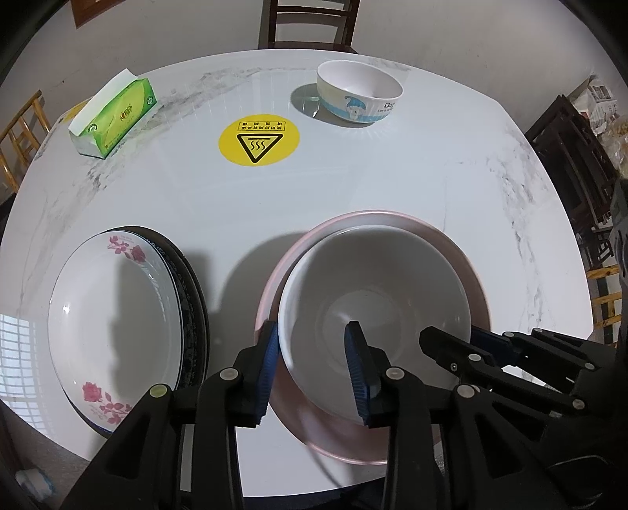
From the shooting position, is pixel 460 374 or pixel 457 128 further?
pixel 457 128

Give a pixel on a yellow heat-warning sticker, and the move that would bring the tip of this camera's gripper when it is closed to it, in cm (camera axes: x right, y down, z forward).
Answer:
(259,139), offset (-6.4, -18.6, 12.5)

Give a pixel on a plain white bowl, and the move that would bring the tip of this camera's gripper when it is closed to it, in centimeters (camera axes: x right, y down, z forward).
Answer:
(373, 283), offset (4.1, -2.4, 2.9)

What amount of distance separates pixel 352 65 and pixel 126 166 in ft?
1.126

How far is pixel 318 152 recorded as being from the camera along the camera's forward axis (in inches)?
10.15

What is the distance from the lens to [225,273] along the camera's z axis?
202 millimetres

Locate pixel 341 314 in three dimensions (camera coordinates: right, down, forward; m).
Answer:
(0.020, 0.033, 0.164)

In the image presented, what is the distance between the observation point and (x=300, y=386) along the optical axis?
106 mm

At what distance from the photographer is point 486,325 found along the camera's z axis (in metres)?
0.129

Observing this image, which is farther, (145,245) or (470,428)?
(145,245)

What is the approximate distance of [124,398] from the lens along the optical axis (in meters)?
0.136

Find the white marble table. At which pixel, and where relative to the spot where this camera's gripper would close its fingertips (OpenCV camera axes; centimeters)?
(393, 169), offset (9.7, -15.2, 13.3)

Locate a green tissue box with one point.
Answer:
(114, 118)

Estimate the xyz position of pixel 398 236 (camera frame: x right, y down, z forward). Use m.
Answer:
(0.051, -0.018, 0.139)

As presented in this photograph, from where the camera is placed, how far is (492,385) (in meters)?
0.070

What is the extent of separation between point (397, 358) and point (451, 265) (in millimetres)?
74

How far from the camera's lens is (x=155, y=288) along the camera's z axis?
0.175 meters

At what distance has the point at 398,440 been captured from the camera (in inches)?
1.89

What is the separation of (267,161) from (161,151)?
146mm

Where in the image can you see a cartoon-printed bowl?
(359, 92)

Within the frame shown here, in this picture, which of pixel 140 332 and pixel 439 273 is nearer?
pixel 439 273

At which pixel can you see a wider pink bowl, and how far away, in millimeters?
(393, 217), 139 millimeters

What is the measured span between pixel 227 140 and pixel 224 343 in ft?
0.751
